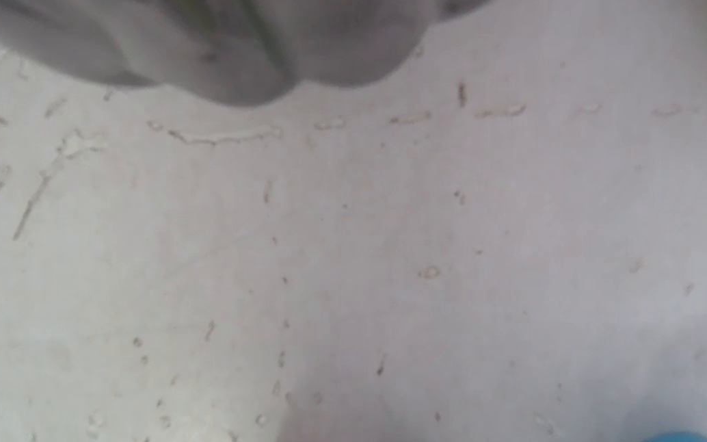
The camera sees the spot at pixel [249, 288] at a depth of 91 mm.
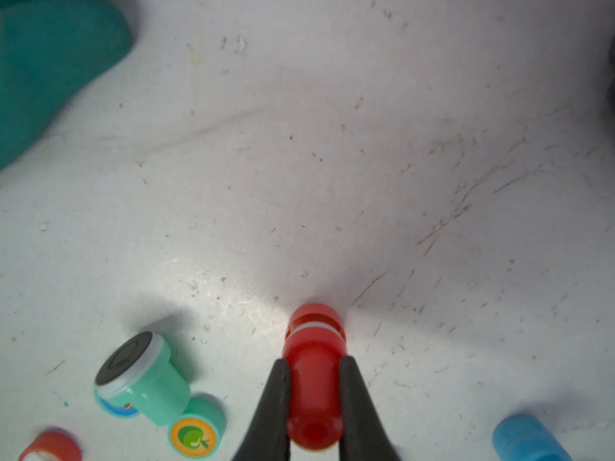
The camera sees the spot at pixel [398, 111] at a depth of 97 mm.
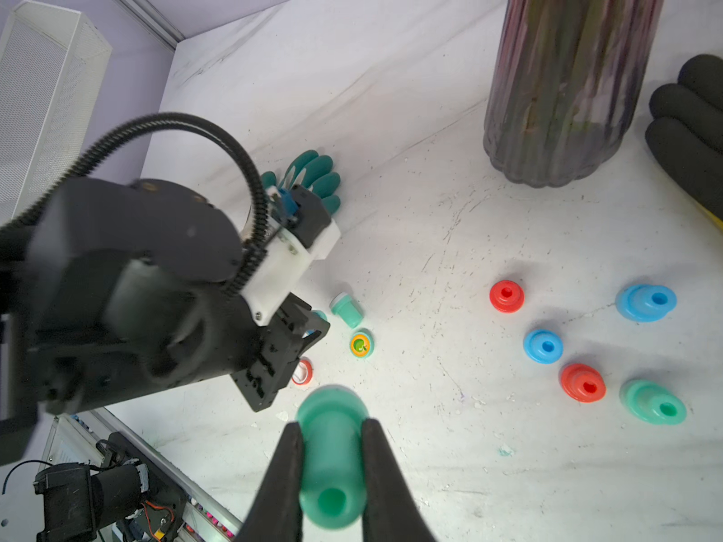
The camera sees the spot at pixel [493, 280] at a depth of 299 mm.
